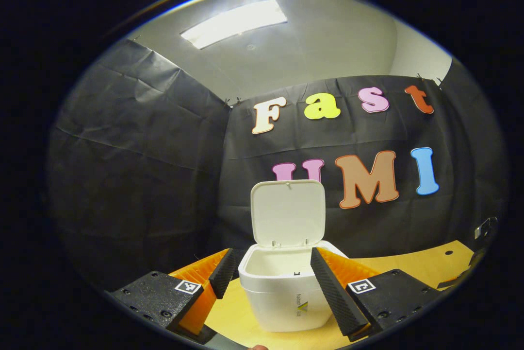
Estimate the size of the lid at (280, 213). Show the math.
Actual size ~ 18.2 cm
Edges: (251, 214), (325, 212)
Size in pixels = sqrt((325 - 251)**2 + (214 - 212)**2) = 74 px
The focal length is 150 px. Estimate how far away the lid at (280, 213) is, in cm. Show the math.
Distance = focal length * actual size / size in pixels = 150 * 18.2 / 74 = 36.9 cm
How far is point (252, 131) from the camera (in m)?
1.013
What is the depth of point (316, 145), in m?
0.808
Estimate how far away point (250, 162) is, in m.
0.973
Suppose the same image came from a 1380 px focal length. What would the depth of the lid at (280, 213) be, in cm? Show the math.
Distance = focal length * actual size / size in pixels = 1380 * 18.2 / 74 = 339.4 cm
